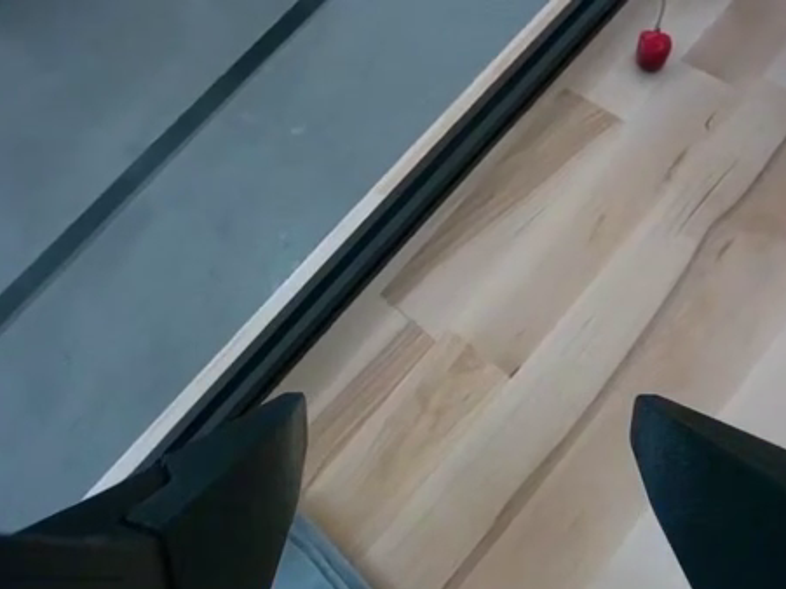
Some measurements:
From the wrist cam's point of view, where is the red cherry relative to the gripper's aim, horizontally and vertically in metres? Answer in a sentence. Lining up the fingers on the red cherry means moving them 0.126 meters right and 0.092 meters up.
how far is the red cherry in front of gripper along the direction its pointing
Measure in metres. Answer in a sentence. Measured along the approach axis, the fingertips are short of the red cherry by 0.267 meters.
